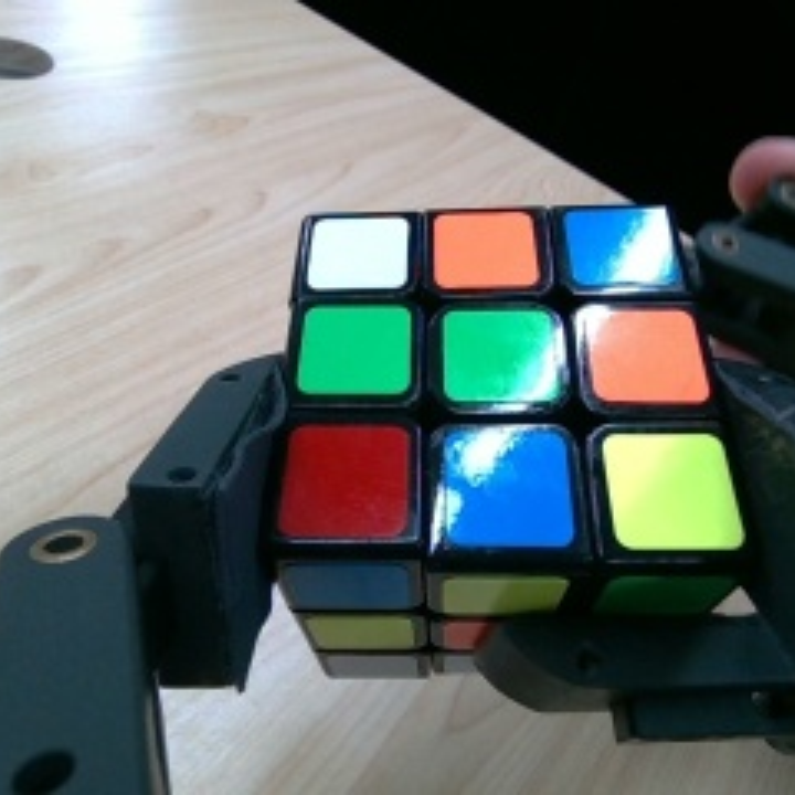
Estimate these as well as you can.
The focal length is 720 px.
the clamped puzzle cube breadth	2.2 inches
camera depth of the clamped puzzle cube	3.4 inches
